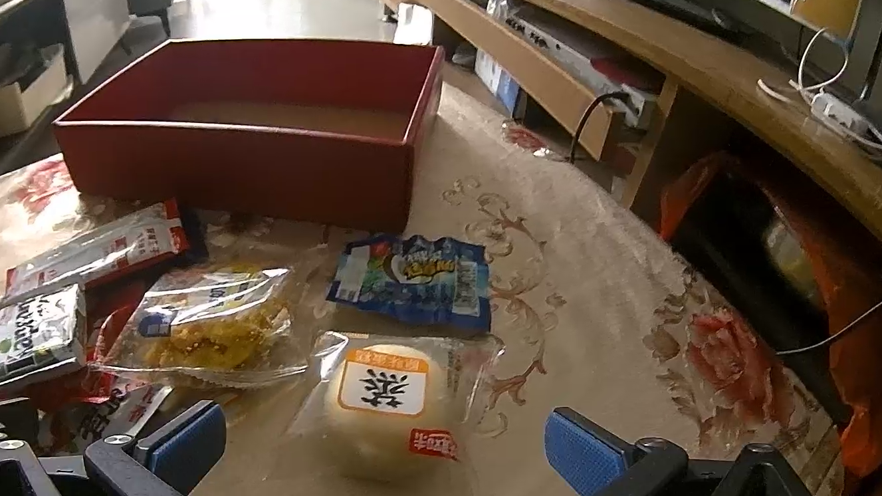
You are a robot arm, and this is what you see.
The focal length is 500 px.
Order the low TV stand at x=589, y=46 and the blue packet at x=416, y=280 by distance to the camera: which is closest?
the blue packet
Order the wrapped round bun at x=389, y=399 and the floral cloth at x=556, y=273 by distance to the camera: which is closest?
the wrapped round bun
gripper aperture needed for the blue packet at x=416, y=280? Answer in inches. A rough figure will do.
3 inches
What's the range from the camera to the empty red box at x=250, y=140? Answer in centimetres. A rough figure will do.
28 centimetres
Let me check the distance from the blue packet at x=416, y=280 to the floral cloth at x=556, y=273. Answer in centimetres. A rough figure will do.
9 centimetres
